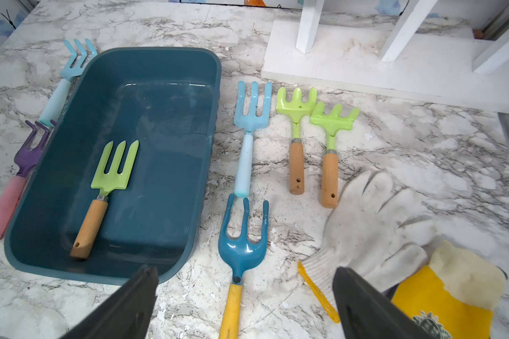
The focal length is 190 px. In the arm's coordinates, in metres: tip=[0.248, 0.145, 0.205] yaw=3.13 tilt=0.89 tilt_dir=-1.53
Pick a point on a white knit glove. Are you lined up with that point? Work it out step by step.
White knit glove: at (371, 227)
Going straight down, the gripper lands at: (248, 270)
Gap right in the picture ≈ 0.176 m
Gap up in the picture ≈ 0.054 m
Picture right, in the arm's axes = (cos(yaw), sin(yaw)) = (cos(3.13), sin(3.13)) = (-1.000, 0.012)
Picture up, in the arm's axes = (-sin(yaw), cos(yaw)) = (-0.012, -1.000)
Move = gap right · picture right + gap up · picture up = 0.176 · (-1.000, 0.012) + 0.054 · (-0.012, -1.000) = (-0.177, -0.052) m
New position = tip + move = (0.248, 0.145) + (-0.177, -0.052) = (0.071, 0.093) m
Distance to move = √((-0.177)² + (-0.052)²) = 0.184 m
Lined up (within 0.02 m)? 0.184 ≥ 0.02, so no
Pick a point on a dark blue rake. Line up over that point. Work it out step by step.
Dark blue rake: at (241, 248)
Going straight down, the gripper lands at: (248, 270)
Gap right in the picture ≈ -0.009 m
Gap up in the picture ≈ 0.027 m
Picture right, in the arm's axes = (cos(yaw), sin(yaw)) = (cos(3.13), sin(3.13)) = (-1.000, 0.012)
Picture up, in the arm's axes = (-sin(yaw), cos(yaw)) = (-0.012, -1.000)
Move = gap right · picture right + gap up · picture up = -0.009 · (-1.000, 0.012) + 0.027 · (-0.012, -1.000) = (0.009, -0.027) m
New position = tip + move = (0.248, 0.145) + (0.009, -0.027) = (0.257, 0.118) m
Distance to move = √(0.009² + (-0.027)²) = 0.028 m
Lined up to begin with (within 0.02 m)? 0.028 ≥ 0.02, so no
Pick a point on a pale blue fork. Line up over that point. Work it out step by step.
Pale blue fork: at (251, 134)
Going straight down, the gripper lands at: (248, 270)
Gap right in the picture ≈ 0.007 m
Gap up in the picture ≈ 0.199 m
Picture right, in the arm's axes = (cos(yaw), sin(yaw)) = (cos(3.13), sin(3.13)) = (-1.000, 0.012)
Picture up, in the arm's axes = (-sin(yaw), cos(yaw)) = (-0.012, -1.000)
Move = gap right · picture right + gap up · picture up = 0.007 · (-1.000, 0.012) + 0.199 · (-0.012, -1.000) = (-0.009, -0.199) m
New position = tip + move = (0.248, 0.145) + (-0.009, -0.199) = (0.239, -0.054) m
Distance to move = √((-0.009)² + (-0.199)²) = 0.199 m
Lined up to begin with (within 0.02 m)? 0.199 ≥ 0.02, so no
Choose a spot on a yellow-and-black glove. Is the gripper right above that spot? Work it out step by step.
Yellow-and-black glove: at (446, 301)
Going straight down, the gripper lands at: (248, 270)
Gap right in the picture ≈ 0.236 m
Gap up in the picture ≈ -0.028 m
Picture right, in the arm's axes = (cos(yaw), sin(yaw)) = (cos(3.13), sin(3.13)) = (-1.000, 0.012)
Picture up, in the arm's axes = (-sin(yaw), cos(yaw)) = (-0.012, -1.000)
Move = gap right · picture right + gap up · picture up = 0.236 · (-1.000, 0.012) + (-0.028) · (-0.012, -1.000) = (-0.236, 0.031) m
New position = tip + move = (0.248, 0.145) + (-0.236, 0.031) = (0.012, 0.176) m
Distance to move = √((-0.236)² + 0.031²) = 0.238 m
Lined up (within 0.02 m)? 0.238 ≥ 0.02, so no
